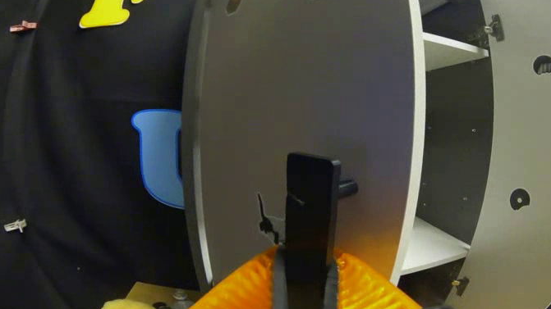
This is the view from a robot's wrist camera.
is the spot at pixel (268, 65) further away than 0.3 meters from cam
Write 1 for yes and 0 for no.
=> 0
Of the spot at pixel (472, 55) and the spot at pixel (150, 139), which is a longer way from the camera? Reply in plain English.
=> Seen from the camera, of the spot at pixel (472, 55) and the spot at pixel (150, 139) the further one is the spot at pixel (150, 139).
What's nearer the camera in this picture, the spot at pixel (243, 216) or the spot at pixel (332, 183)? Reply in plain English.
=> Between the spot at pixel (332, 183) and the spot at pixel (243, 216), the nearer to the camera turns out to be the spot at pixel (332, 183).
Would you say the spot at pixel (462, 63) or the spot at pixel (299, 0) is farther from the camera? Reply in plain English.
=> Between the spot at pixel (462, 63) and the spot at pixel (299, 0), the more distant from the lens is the spot at pixel (462, 63).
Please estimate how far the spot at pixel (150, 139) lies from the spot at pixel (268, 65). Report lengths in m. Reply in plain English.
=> The direct distance between the spot at pixel (150, 139) and the spot at pixel (268, 65) works out to 0.590 meters.
